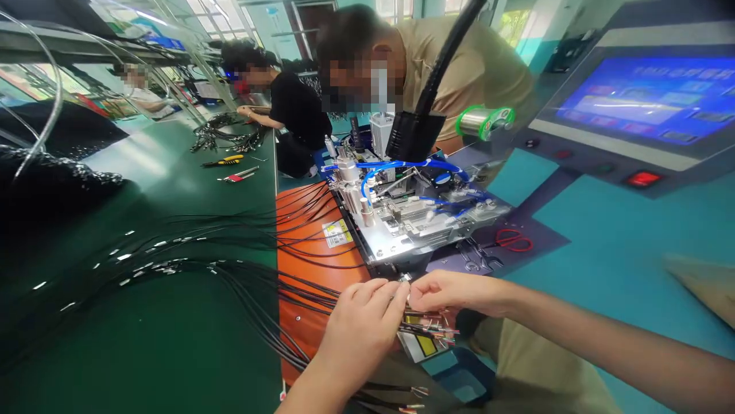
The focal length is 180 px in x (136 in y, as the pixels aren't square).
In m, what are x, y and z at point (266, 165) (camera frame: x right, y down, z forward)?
(-0.411, -0.225, 0.717)

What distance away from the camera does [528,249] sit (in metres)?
0.458

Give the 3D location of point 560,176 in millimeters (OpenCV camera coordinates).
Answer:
(363, -81, 347)

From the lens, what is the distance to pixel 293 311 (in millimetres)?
275

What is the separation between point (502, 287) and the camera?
0.197 m

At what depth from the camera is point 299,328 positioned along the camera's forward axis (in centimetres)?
25.8

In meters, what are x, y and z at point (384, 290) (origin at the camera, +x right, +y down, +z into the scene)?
(0.018, 0.131, 0.221)

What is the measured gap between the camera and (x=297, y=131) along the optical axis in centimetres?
131.8

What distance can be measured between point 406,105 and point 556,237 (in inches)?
26.05

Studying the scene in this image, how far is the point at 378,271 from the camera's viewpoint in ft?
1.028

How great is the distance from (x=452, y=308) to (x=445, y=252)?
0.775 ft

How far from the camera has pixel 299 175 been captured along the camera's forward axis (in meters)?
1.888

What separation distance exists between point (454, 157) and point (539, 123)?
0.147 metres

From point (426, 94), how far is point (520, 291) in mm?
262

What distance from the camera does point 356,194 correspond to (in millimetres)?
271

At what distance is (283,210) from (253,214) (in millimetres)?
77

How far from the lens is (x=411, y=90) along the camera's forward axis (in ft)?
1.817
